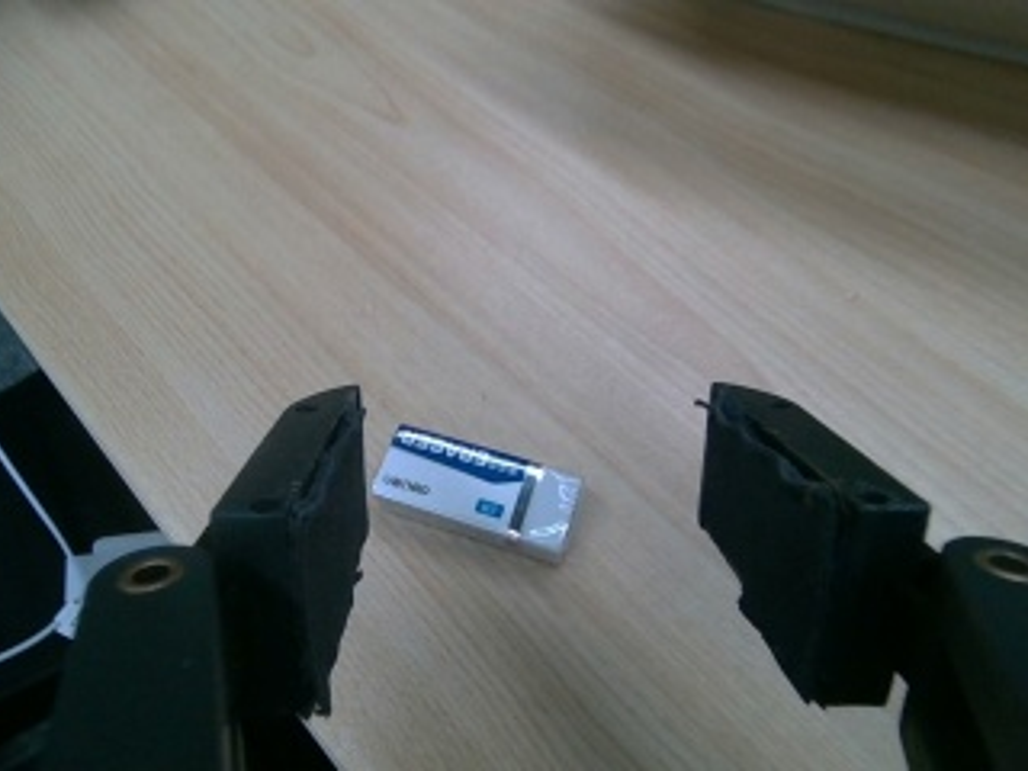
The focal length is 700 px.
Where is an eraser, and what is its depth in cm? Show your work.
Position in the image: (457, 486)
Edges: (384, 461), (571, 521)
Size in pixels = sqrt((571 - 384)**2 + (521 - 461)**2) = 196 px
Real size ~ 4.3 cm
Distance = focal length * real size / size in pixels = 700 * 4.3 / 196 = 15.4 cm
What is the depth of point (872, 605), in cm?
7.0
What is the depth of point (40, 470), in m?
0.278
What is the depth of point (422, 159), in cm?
20.8
